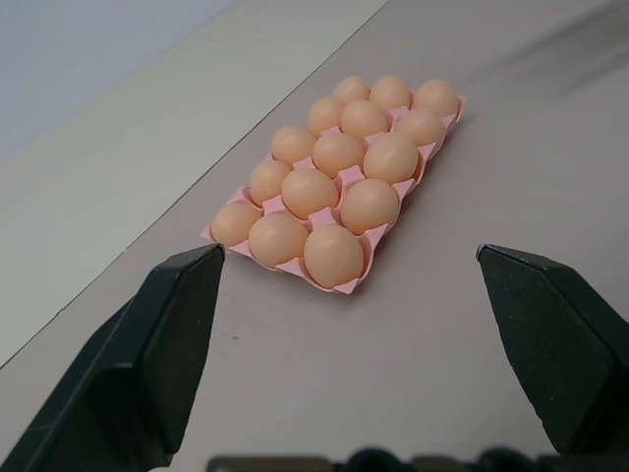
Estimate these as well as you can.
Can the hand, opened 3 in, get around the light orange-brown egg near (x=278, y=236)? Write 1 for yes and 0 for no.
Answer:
1
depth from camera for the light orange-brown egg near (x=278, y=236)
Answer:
260 mm
